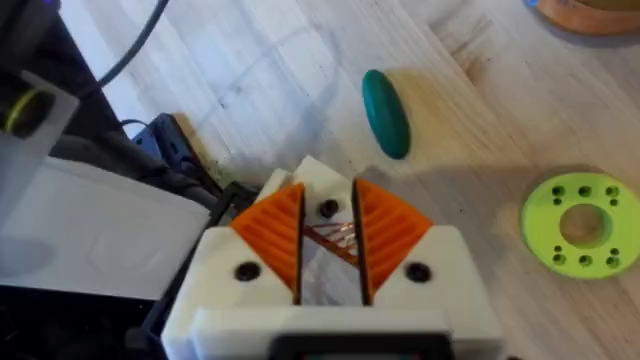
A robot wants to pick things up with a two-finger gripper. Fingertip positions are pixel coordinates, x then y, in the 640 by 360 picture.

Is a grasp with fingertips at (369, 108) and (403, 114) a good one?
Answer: No

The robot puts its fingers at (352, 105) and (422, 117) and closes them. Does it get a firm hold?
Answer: Yes

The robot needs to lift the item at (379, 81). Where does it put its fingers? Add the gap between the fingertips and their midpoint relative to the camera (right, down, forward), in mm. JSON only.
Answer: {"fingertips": [[360, 125], [414, 105]], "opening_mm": 55, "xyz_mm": [62, -58, 360]}

